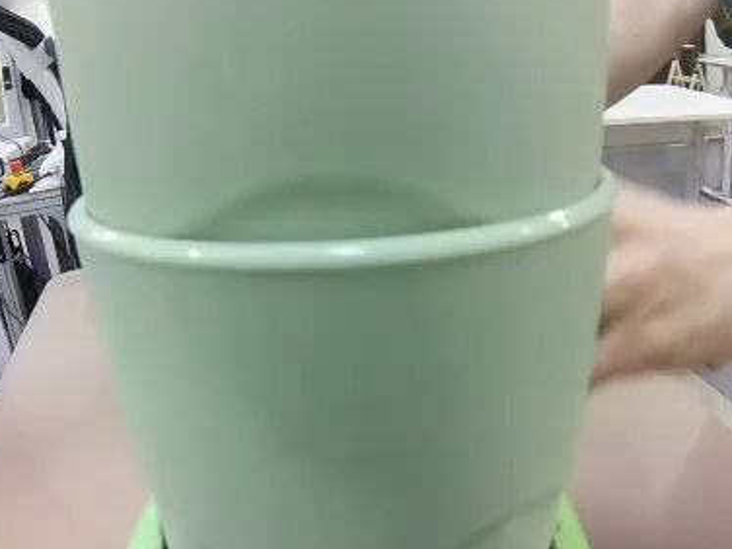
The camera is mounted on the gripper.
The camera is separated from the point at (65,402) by sixty centimetres.
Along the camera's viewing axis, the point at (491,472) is eight centimetres out.
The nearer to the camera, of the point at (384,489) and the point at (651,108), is the point at (384,489).
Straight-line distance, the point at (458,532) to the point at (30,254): two hundred seventy-two centimetres.
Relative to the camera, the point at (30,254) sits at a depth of two hundred forty-seven centimetres.
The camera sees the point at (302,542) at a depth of eight centimetres.
